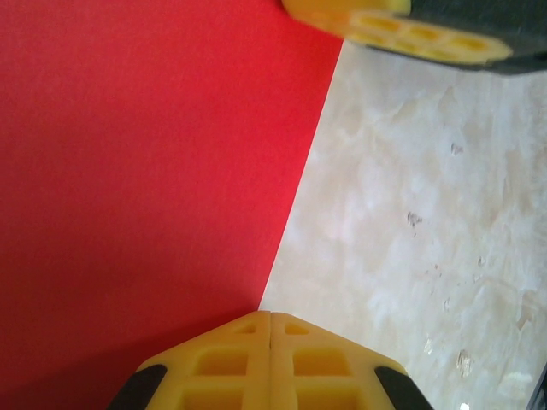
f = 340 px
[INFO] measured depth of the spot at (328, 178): 0.11 metres
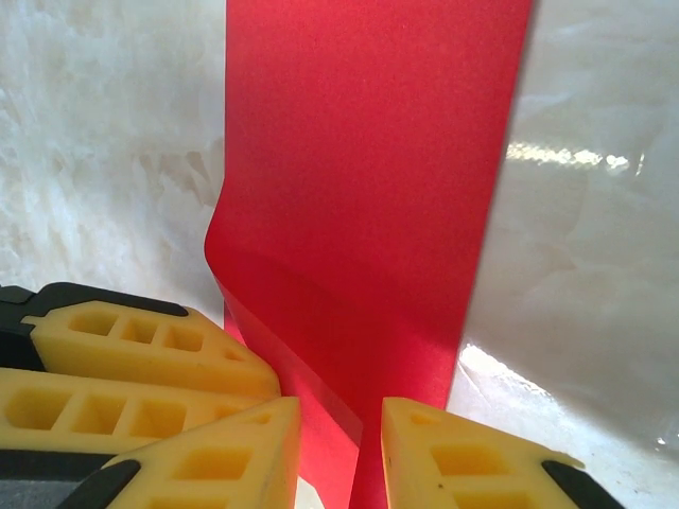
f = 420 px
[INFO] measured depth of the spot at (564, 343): 0.09 metres
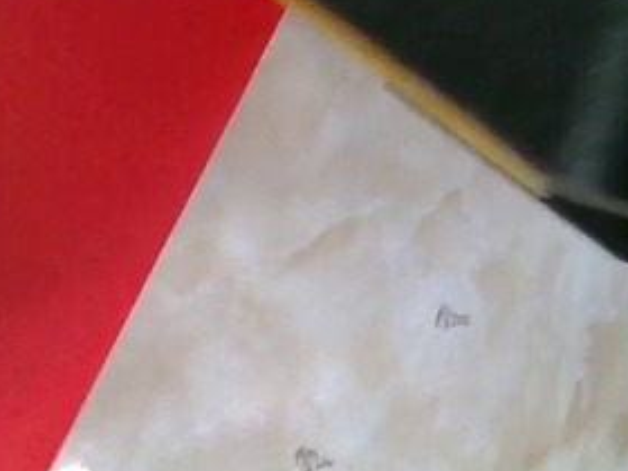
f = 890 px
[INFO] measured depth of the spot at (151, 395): 0.15 metres
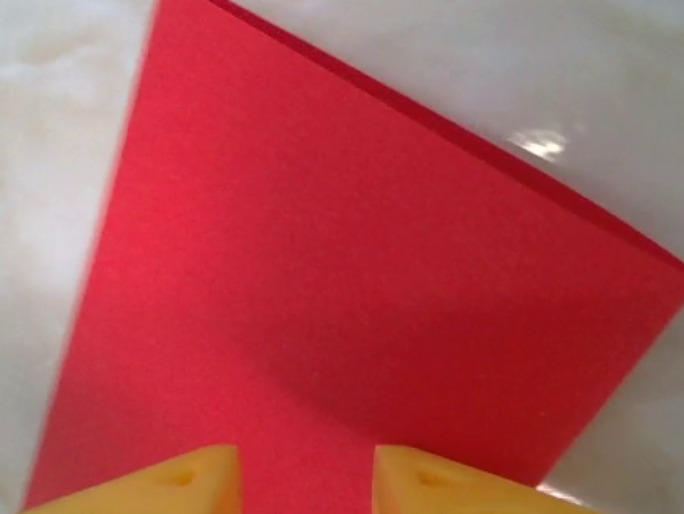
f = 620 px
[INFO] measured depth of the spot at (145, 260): 0.12 metres
